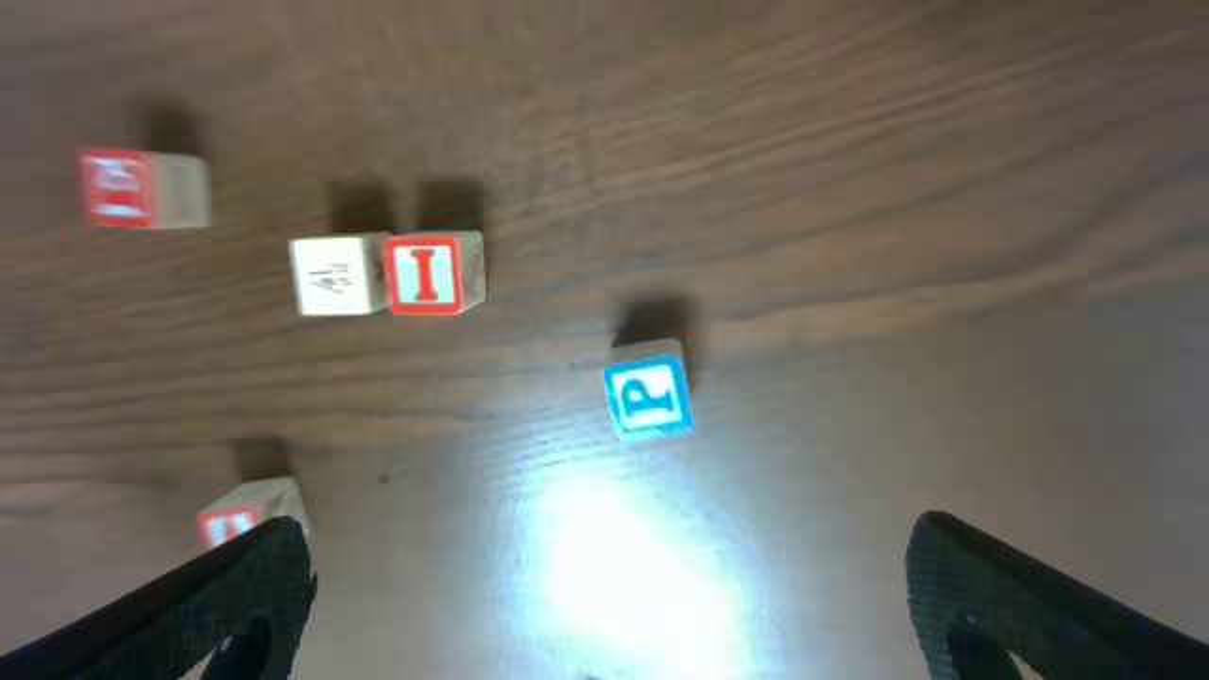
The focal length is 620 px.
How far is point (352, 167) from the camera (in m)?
0.26
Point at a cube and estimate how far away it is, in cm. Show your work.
Position in the image: (144, 187)
Edge pixels: (145, 153), (145, 229)
Size in pixels = 229 - 153 = 76 px
Actual size ≈ 3.0 cm
Depth = focal length × actual size / size in pixels = 620 × 3.0 / 76 = 24.5 cm
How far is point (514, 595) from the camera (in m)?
0.30
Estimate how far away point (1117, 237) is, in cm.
22.5
